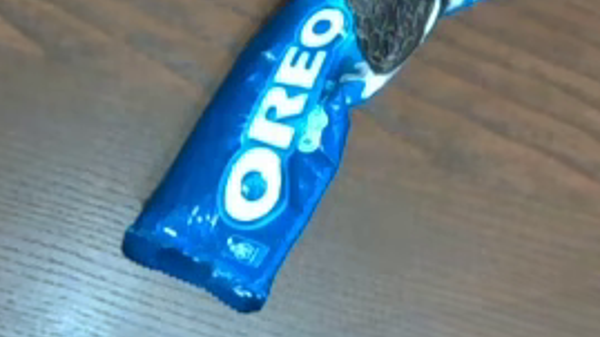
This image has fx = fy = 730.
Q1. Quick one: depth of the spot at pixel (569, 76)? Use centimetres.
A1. That's 29.9cm.

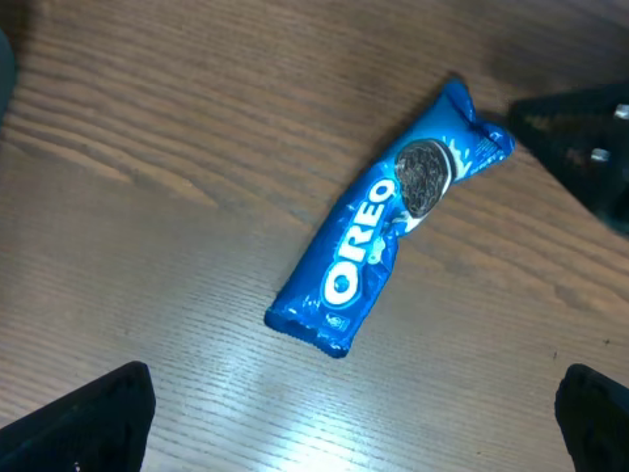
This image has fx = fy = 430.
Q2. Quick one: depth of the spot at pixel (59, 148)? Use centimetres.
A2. That's 30.5cm.

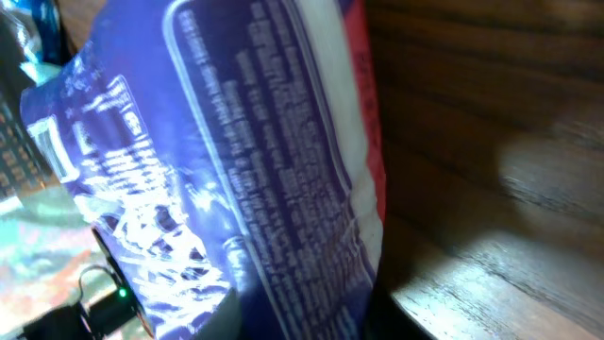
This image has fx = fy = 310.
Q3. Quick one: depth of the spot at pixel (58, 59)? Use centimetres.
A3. That's 27.0cm.

